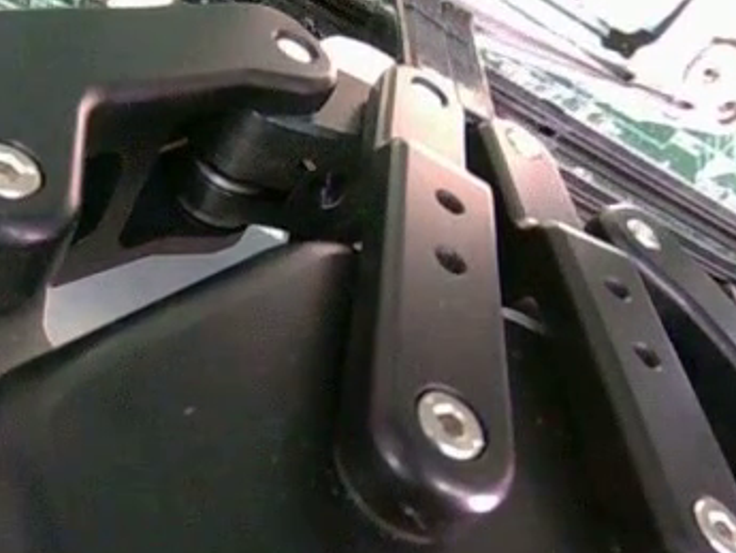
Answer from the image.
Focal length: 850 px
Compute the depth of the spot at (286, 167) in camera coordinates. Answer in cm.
10.7 cm

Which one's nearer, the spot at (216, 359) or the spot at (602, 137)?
The spot at (216, 359)

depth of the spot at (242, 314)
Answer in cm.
7.2 cm

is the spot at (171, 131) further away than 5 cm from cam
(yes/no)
Yes

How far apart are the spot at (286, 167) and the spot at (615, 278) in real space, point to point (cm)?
4.1 cm

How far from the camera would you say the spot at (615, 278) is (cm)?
9.5 cm

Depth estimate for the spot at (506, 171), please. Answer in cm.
11.2 cm

